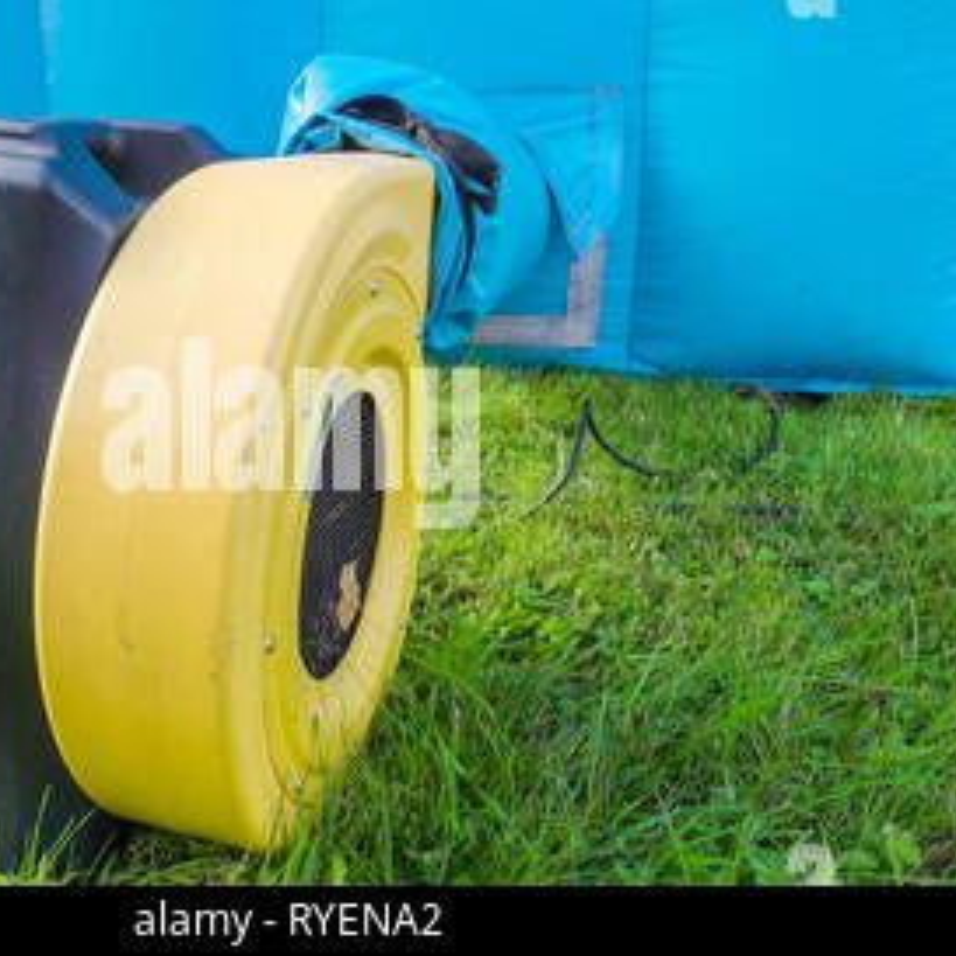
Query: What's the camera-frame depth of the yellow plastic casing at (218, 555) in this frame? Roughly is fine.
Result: Approx. 908 mm.
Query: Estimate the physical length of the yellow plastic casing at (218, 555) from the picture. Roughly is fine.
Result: Approx. 454 mm.
